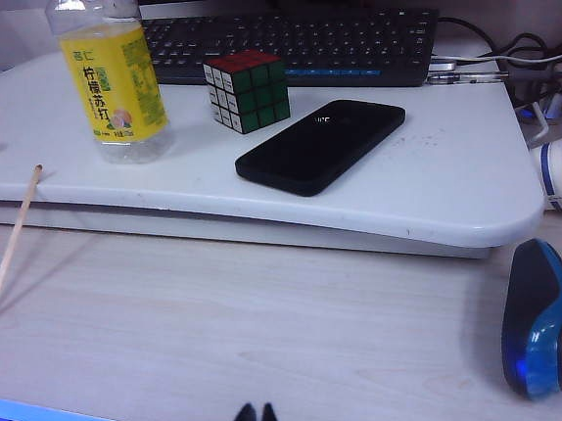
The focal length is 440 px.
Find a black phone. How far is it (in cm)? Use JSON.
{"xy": [321, 144], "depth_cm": 37.4}
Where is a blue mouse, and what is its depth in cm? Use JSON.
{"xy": [540, 318], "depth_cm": 22.4}
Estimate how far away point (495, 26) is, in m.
0.636
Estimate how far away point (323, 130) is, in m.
0.396
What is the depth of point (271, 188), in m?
0.343
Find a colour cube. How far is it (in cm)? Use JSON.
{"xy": [245, 91], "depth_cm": 41.3}
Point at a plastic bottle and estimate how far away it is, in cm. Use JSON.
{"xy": [110, 78], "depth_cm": 35.5}
